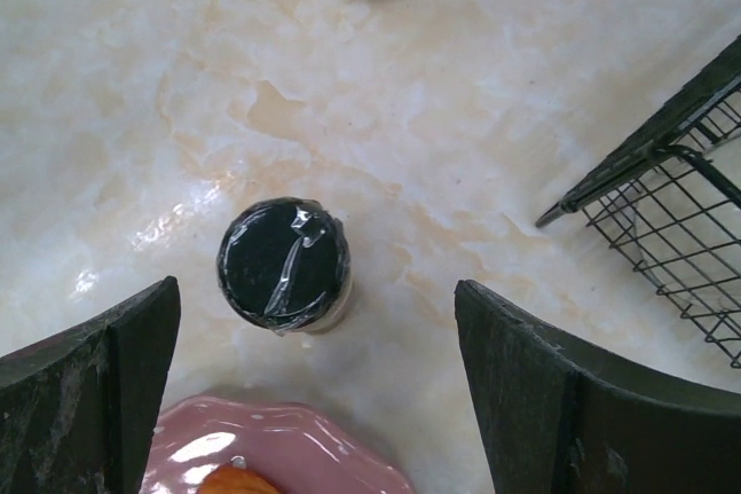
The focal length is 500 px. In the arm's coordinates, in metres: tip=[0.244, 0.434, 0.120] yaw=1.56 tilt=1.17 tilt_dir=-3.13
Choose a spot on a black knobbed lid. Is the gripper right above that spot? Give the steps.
Black knobbed lid: at (284, 252)
Going straight down, the gripper lands at: (317, 290)
Gap right in the picture ≈ -0.010 m
Gap up in the picture ≈ 0.010 m
Picture right, in the arm's axes = (cos(yaw), sin(yaw)) = (cos(1.56), sin(1.56)) = (0.011, 1.000)
Picture up, in the arm's axes = (-sin(yaw), cos(yaw)) = (-1.000, 0.011)
Move = gap right × picture right + gap up × picture up = -0.010 × (0.011, 1.000) + 0.010 × (-1.000, 0.011) = (-0.010, -0.010) m
Target = tip + move = (0.244, 0.434) + (-0.010, -0.010) = (0.234, 0.424) m
Distance to move = √((-0.010)² + (-0.010)²) = 0.014 m
Lined up (within 0.02 m)? 0.014 < 0.02, so yes
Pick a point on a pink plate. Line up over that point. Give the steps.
Pink plate: at (294, 447)
Going straight down, the gripper lands at: (317, 290)
Gap right in the picture ≈ -0.015 m
Gap up in the picture ≈ -0.057 m
Picture right, in the arm's axes = (cos(yaw), sin(yaw)) = (cos(1.56), sin(1.56)) = (0.011, 1.000)
Picture up, in the arm's axes = (-sin(yaw), cos(yaw)) = (-1.000, 0.011)
Move = gap right × picture right + gap up × picture up = -0.015 × (0.011, 1.000) + (-0.057) × (-1.000, 0.011) = (0.057, -0.016) m
Target = tip + move = (0.244, 0.434) + (0.057, -0.016) = (0.301, 0.418) m
Distance to move = √(0.057² + (-0.016)²) = 0.059 m
Lined up before the move (within 0.02 m)? 0.059 ≥ 0.02, so no
